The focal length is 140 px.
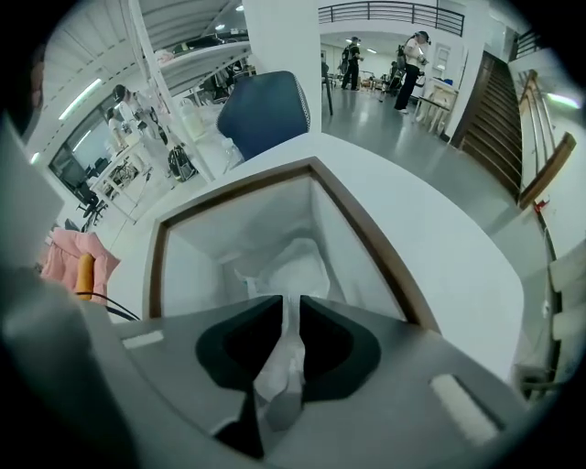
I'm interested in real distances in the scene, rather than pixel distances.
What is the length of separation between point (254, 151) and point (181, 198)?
1385 mm

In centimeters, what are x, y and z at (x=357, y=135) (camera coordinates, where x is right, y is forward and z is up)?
(68.3, 122.4, 100.1)

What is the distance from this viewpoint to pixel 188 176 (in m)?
1.50

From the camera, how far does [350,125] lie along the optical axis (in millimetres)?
1341

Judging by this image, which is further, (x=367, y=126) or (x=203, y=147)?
(x=367, y=126)

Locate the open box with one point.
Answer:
[366, 241]

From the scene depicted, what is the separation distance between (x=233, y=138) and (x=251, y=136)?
0.11 meters

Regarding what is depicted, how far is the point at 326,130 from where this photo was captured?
1.33 metres

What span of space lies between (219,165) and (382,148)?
138.8 centimetres

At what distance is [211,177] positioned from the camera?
73.3 cm

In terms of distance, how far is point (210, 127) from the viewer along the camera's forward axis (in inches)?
24.88

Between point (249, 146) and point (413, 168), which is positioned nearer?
point (249, 146)

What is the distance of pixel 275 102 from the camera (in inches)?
16.37

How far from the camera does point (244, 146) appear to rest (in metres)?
0.57

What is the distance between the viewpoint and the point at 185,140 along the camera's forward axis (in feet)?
1.71

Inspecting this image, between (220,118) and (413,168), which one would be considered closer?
(220,118)

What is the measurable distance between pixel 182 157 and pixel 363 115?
96.68 inches

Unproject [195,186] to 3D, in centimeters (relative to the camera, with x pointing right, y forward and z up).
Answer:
(-115.5, 141.6, 51.6)
